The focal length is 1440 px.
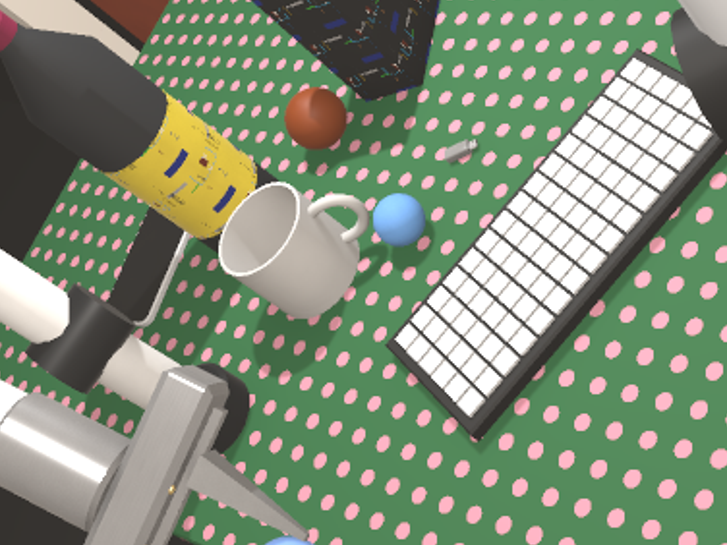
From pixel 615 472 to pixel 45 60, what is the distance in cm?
55.3

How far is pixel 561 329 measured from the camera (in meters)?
1.02

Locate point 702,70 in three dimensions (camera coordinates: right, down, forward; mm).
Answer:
(204, -121, 859)

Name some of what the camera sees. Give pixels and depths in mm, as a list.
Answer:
- mug (304, 258): 1166 mm
- ball (399, 219): 1147 mm

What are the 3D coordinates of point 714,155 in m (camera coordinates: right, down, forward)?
(0.246, -0.082, 1.007)

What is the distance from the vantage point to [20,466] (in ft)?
2.47

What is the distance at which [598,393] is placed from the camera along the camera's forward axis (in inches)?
38.74

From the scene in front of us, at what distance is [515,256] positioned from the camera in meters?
1.07

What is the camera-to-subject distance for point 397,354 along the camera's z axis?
1.11 meters

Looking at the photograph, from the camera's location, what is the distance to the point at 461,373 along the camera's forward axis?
105.4 cm

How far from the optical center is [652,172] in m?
1.03

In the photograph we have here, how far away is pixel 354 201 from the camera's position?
3.830 feet

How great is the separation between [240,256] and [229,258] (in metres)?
0.02
